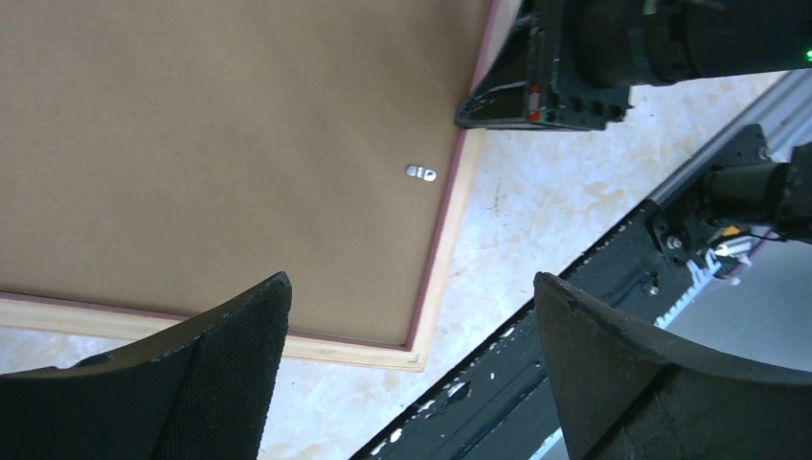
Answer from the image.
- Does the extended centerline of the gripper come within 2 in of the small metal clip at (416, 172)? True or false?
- false
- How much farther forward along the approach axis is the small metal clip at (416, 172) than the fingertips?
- approximately 153 mm
